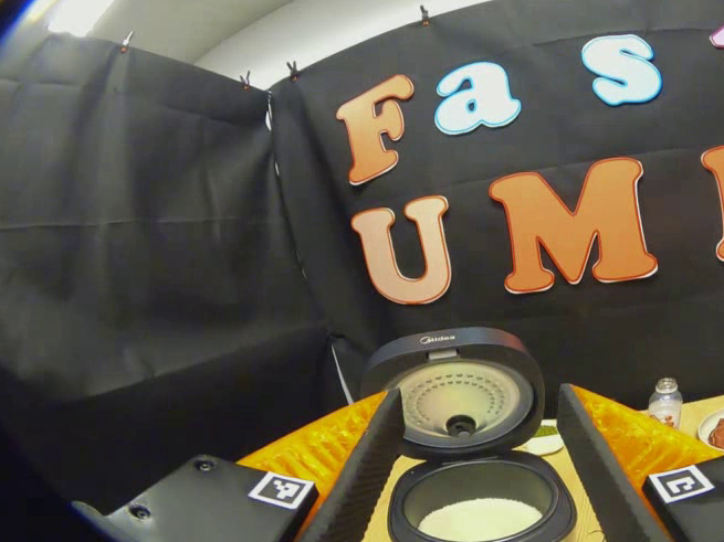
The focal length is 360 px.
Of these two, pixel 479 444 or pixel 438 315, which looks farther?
pixel 438 315

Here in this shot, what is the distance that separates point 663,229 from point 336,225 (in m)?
0.927

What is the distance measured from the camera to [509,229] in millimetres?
755

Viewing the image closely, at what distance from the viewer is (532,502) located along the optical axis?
38.8 cm

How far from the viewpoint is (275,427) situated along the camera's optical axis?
0.935 m

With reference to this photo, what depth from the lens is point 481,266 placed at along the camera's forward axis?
0.812 m

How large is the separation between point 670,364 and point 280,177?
1.337 meters

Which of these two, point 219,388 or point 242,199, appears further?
point 242,199

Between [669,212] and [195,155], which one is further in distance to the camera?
[195,155]

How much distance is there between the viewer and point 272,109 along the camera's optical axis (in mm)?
1232

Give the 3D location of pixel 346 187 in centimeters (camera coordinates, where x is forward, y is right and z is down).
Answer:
(105.2, -5.5, -28.5)

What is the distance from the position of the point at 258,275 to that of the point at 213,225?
215 millimetres

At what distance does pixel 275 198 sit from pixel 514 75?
87.4 cm

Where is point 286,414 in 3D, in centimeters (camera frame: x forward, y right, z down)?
(98.4, -25.6, 48.5)

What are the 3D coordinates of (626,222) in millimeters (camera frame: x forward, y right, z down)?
(581, 544, -111)

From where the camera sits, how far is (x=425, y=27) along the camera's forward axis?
863 mm

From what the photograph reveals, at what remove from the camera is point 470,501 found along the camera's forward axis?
44.4cm

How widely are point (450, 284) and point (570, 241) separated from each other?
0.328m

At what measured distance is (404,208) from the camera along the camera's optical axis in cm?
93.0

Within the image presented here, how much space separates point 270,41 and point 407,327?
1.549 metres

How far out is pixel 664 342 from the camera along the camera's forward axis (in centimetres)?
55.2
